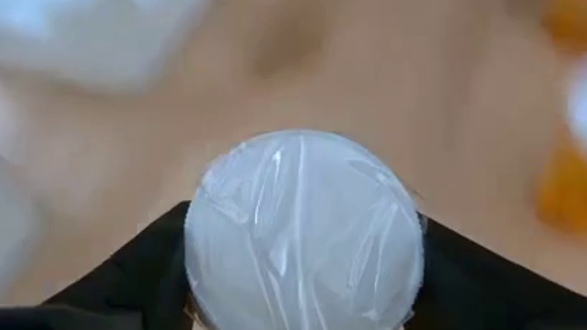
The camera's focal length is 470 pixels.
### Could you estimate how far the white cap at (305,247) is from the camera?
The camera is 8.7 cm from the white cap at (305,247).

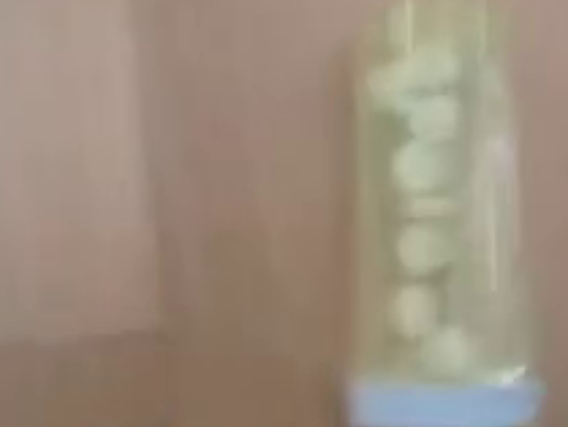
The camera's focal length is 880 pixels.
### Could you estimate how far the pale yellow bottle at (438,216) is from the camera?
The camera is 14.5 cm from the pale yellow bottle at (438,216).

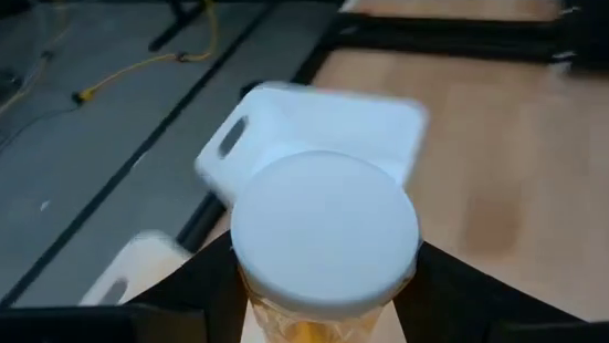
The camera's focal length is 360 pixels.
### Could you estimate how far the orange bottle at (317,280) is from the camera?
The camera is 7.6 cm from the orange bottle at (317,280).

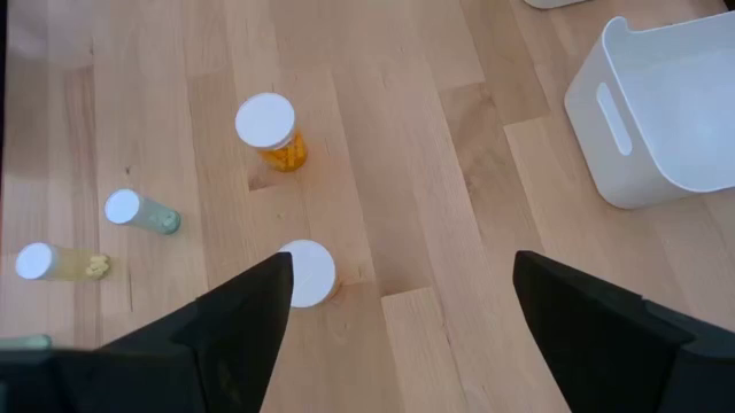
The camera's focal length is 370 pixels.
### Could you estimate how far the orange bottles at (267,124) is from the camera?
The camera is 27.6 cm from the orange bottles at (267,124).

